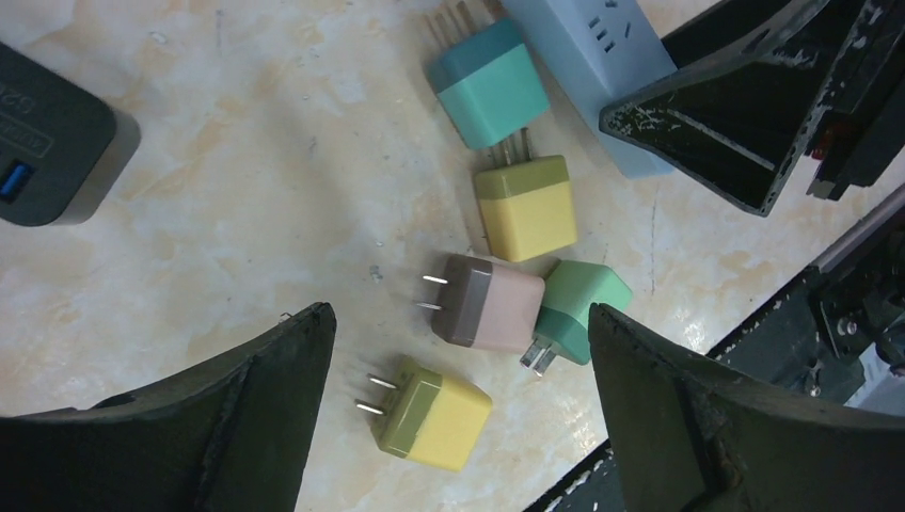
Which direction, right or left, would the yellow plug @ (x=434, y=408) need to go to end up on the other side of the light blue power strip as seen by the camera? Answer in JSON.
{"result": "right"}
Would a gripper moving from the light blue power strip to the yellow plug @ (x=434, y=408) need to go rightward in the frame? Answer in JSON.
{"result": "no"}
If y increases upward from the bottom of the image, is the y of the yellow plug @ (x=434, y=408) minus the y of the teal plug @ (x=485, y=80) positive or negative? Answer in JSON.
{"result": "negative"}
